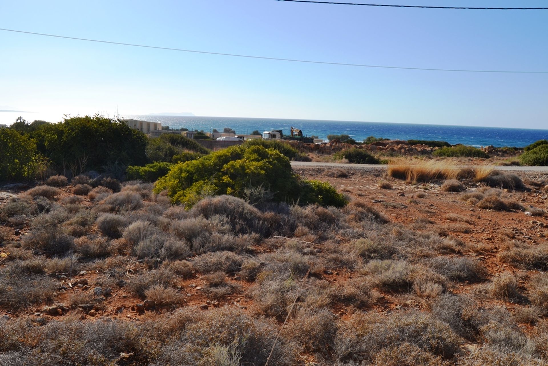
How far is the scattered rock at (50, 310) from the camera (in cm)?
400.4
